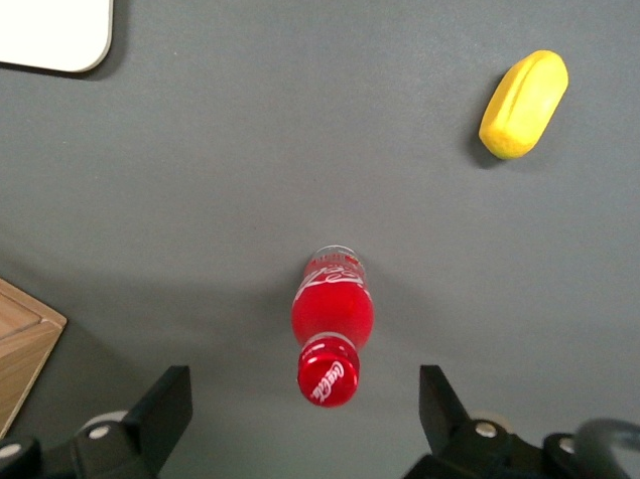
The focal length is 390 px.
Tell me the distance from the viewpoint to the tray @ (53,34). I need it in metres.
0.322 m
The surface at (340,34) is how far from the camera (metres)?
0.316 m
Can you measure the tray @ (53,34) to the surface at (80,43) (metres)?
0.023 m
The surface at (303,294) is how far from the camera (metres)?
0.231 m
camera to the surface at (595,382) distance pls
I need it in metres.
0.353 m
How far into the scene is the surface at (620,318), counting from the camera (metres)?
0.343 m
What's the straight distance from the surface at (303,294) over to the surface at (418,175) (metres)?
0.163 m
